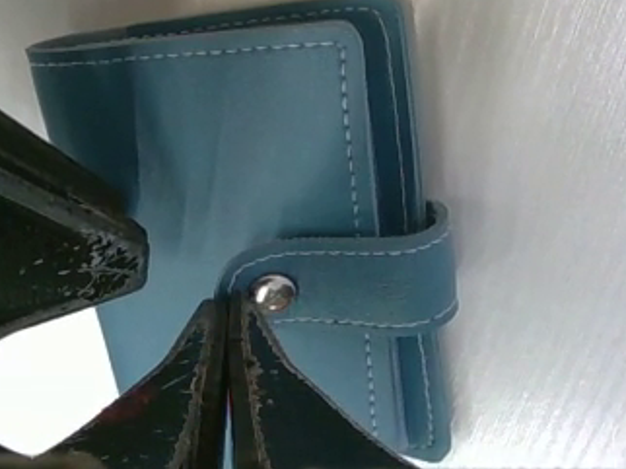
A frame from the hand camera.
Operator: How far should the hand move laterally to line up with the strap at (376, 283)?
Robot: 0.028 m right
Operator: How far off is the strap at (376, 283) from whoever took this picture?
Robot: ~0.144 m
